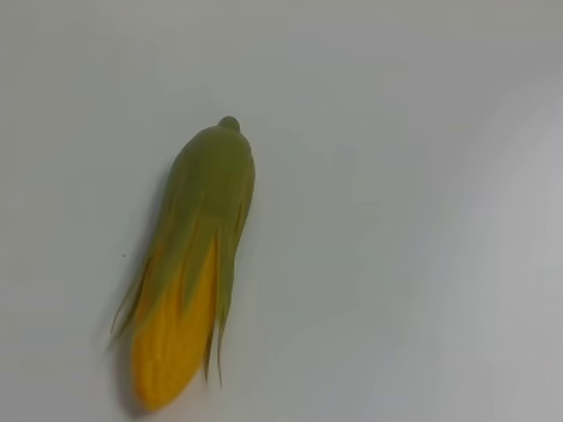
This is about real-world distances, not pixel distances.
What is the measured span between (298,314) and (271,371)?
0.04m

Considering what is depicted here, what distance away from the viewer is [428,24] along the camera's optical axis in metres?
0.65

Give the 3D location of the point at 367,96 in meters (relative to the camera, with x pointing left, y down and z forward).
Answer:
(-0.059, -0.078, 0.586)

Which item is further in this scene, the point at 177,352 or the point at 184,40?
the point at 184,40

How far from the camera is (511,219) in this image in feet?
1.70

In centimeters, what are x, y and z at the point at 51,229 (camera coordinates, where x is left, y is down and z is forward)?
(13.1, 1.1, 48.5)

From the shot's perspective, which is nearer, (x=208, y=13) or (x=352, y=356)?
(x=352, y=356)

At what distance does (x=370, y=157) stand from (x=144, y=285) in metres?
0.19

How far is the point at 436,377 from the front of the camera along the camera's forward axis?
1.436 feet

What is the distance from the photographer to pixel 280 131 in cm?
55.5

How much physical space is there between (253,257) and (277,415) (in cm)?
10.1

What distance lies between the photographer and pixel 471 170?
0.54 meters

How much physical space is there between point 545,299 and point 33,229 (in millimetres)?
292

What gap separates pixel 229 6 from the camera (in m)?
0.64

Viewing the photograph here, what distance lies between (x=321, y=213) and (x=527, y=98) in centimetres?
18.7

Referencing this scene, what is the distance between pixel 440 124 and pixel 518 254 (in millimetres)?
115

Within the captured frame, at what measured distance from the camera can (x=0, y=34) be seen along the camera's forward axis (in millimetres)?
599

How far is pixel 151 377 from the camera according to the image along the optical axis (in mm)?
392

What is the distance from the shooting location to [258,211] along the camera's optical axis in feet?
1.67

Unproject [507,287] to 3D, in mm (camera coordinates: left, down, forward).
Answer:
(-128, 43, 481)
